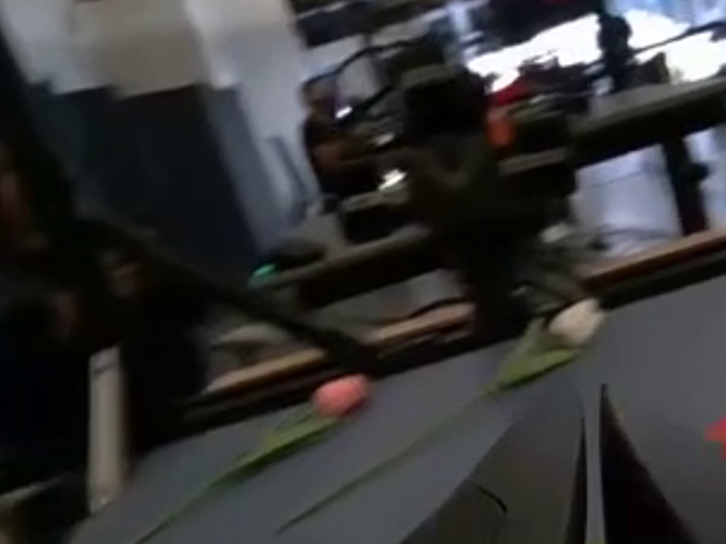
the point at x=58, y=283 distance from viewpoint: 78.1 centimeters
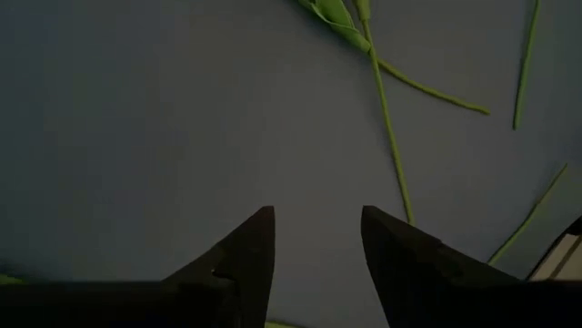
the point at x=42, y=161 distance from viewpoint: 15.6 centimeters
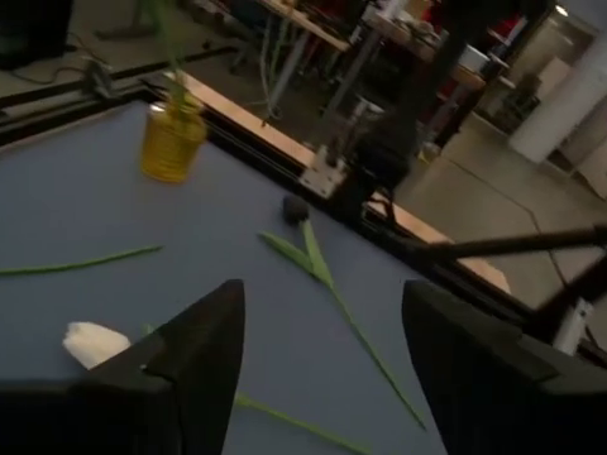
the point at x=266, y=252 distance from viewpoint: 50.3 centimeters
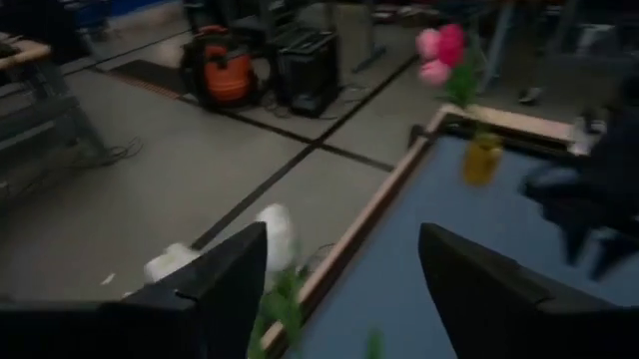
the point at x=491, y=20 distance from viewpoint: 311.7 centimeters
